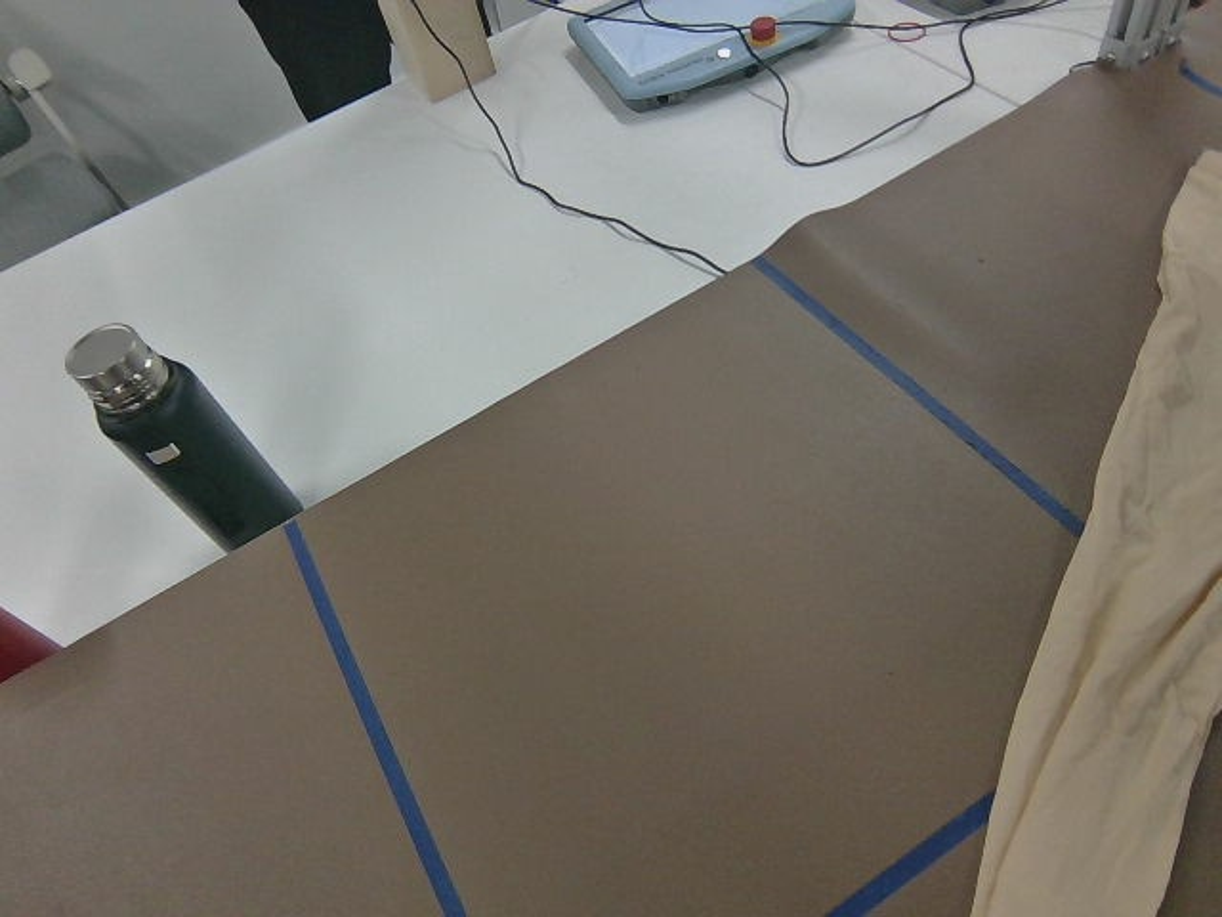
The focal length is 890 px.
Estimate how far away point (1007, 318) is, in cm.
61.6
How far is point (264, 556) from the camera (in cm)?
60.9
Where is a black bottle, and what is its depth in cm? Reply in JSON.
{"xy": [155, 409], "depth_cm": 58.6}
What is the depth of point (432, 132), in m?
1.081
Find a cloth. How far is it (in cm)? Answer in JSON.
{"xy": [1117, 707], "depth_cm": 44.7}
